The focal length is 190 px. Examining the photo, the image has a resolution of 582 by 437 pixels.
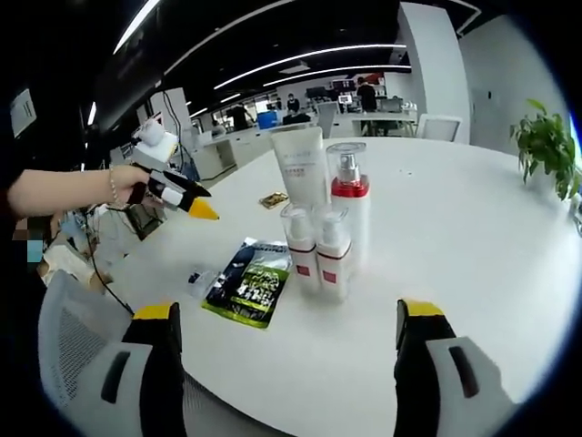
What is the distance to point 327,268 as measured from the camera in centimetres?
18.4

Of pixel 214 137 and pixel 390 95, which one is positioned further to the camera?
pixel 390 95

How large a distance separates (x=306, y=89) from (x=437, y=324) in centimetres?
583.2

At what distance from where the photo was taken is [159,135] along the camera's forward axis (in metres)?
0.23

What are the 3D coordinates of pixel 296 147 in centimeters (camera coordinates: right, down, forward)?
(0.8, -7.7, 19.8)

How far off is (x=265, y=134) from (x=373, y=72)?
451.3cm

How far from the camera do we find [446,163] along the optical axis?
0.49 m

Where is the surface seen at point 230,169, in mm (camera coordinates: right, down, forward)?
(-1189, -1016, 3753)

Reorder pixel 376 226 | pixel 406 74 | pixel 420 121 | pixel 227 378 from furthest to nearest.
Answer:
pixel 406 74
pixel 420 121
pixel 376 226
pixel 227 378

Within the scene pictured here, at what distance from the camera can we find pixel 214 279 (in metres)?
0.30

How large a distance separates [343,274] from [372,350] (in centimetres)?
9.3

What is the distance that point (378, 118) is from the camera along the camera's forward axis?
198.5 centimetres

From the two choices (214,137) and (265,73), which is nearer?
(214,137)

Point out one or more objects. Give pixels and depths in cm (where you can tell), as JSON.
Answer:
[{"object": "plain white round table", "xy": [473, 238]}, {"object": "black-and-green foil sachet", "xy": [243, 281], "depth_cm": 27.4}]

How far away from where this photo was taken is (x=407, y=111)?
3.54m

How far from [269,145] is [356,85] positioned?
11.146ft

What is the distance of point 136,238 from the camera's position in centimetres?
138.0

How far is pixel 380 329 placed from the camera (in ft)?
0.56
